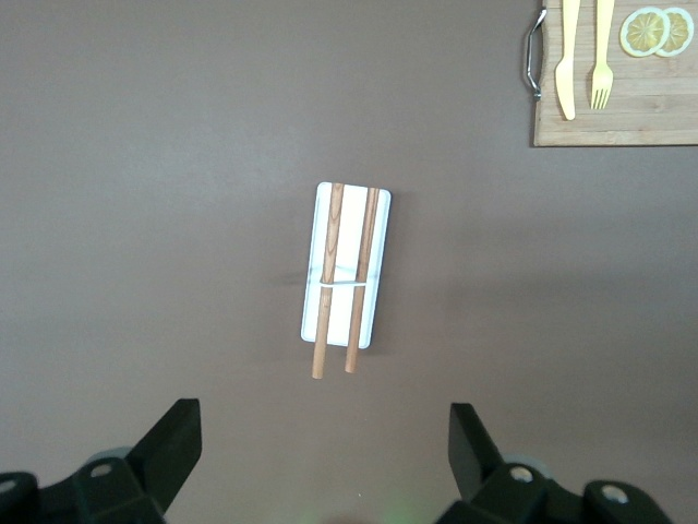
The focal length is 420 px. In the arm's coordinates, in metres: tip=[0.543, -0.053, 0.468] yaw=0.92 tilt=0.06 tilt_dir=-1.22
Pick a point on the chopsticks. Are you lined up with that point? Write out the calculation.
Chopsticks: at (361, 266)
Going straight down, the gripper lands at: (355, 269)
Gap right in the picture ~ 0.009 m
Gap up in the picture ~ 0.004 m
Picture right, in the arm's axes = (cos(yaw), sin(yaw)) = (cos(0.92), sin(0.92)) = (0.606, 0.796)
Picture up, in the arm's axes = (-sin(yaw), cos(yaw)) = (-0.796, 0.606)
Move = gap right * picture right + gap up * picture up = 0.009 * (0.606, 0.796) + 0.004 * (-0.796, 0.606) = (0.002, 0.010) m
Target = tip + move = (0.543, -0.053) + (0.002, 0.010) = (0.545, -0.043) m
Length of the move = sqrt(0.002**2 + 0.010**2) = 0.010 m
Lined up (within 0.02 m)? 0.010 < 0.02, so yes
